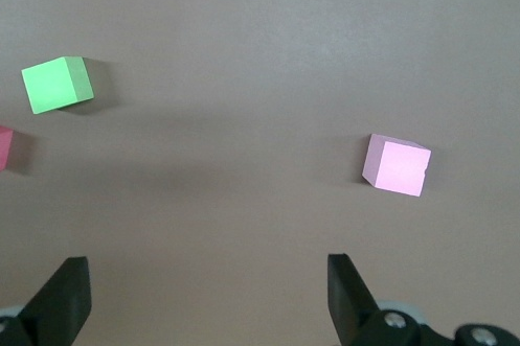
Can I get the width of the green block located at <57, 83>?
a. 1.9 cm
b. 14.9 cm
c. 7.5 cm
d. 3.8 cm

c

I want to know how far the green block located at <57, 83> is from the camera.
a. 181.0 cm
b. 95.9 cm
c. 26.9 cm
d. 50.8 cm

d

